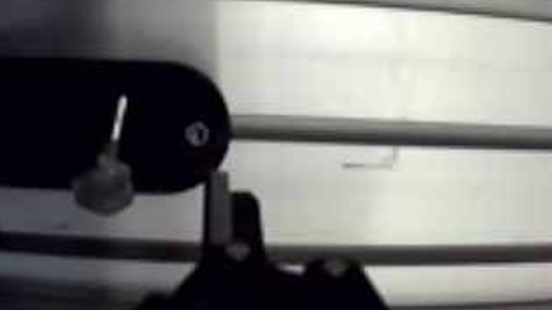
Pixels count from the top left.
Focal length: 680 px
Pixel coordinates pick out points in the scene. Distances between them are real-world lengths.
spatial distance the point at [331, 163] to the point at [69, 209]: 10 centimetres
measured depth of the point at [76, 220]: 24 centimetres
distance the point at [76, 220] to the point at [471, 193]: 15 centimetres
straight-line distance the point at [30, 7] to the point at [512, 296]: 22 centimetres
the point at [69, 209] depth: 24 centimetres
